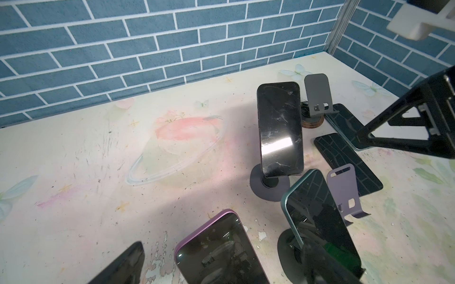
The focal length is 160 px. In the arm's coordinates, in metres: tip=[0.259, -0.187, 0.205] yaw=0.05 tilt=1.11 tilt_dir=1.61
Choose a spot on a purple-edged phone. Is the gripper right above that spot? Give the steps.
Purple-edged phone: at (215, 256)
Going straight down, the gripper lands at: (217, 262)
Gap right in the image ≈ -0.002 m
Gap up in the image ≈ 0.004 m
Image right, in the arm's axes = (cos(yaw), sin(yaw)) = (cos(0.05), sin(0.05)) = (0.999, 0.050)
Image up, in the arm's axes = (-sin(yaw), cos(yaw)) = (-0.050, 0.999)
Move = gap right × image right + gap up × image up = -0.002 × (0.999, 0.050) + 0.004 × (-0.050, 0.999) = (-0.002, 0.004) m
Goal = tip + move = (0.259, -0.187) + (-0.002, 0.004) = (0.257, -0.183) m
Length of the move = √((-0.002)² + 0.004²) = 0.004 m
Lined up (within 0.02 m)? 0.004 < 0.02, so yes
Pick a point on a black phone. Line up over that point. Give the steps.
Black phone: at (338, 154)
Going straight down, the gripper lands at: (217, 262)
Gap right in the image ≈ 0.282 m
Gap up in the image ≈ 0.204 m
Image right, in the arm's axes = (cos(yaw), sin(yaw)) = (cos(0.05), sin(0.05)) = (0.999, 0.050)
Image up, in the arm's axes = (-sin(yaw), cos(yaw)) = (-0.050, 0.999)
Move = gap right × image right + gap up × image up = 0.282 × (0.999, 0.050) + 0.204 × (-0.050, 0.999) = (0.272, 0.218) m
Goal = tip + move = (0.259, -0.187) + (0.272, 0.218) = (0.531, 0.031) m
Length of the move = √(0.272² + 0.218²) = 0.349 m
Lined up to begin with (within 0.02 m)? 0.349 ≥ 0.02, so no
